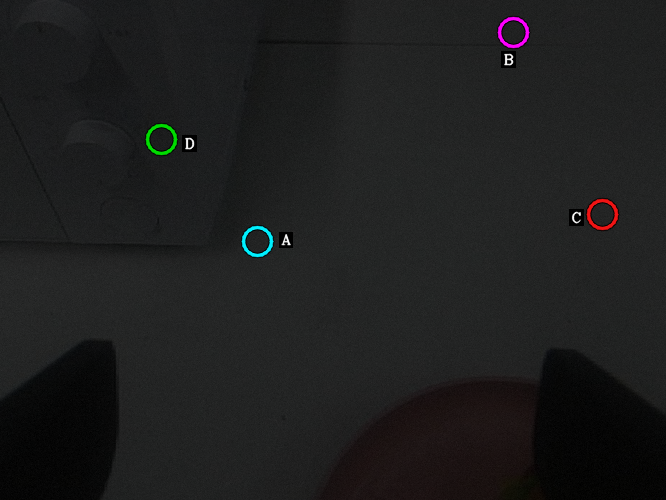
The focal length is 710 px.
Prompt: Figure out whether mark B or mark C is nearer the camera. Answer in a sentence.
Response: Between mark B and mark C, the nearer to the camera turns out to be mark C.

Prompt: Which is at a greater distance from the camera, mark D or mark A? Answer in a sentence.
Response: In terms of distance to the camera, between mark D and mark A the larger belongs to mark A.

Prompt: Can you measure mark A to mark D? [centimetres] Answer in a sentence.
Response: The real-world distance between mark A and mark D is approximately 12.1 centimeters.

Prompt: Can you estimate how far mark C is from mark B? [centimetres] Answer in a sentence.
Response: The distance of mark B from mark C is about 21.1 centimeters.

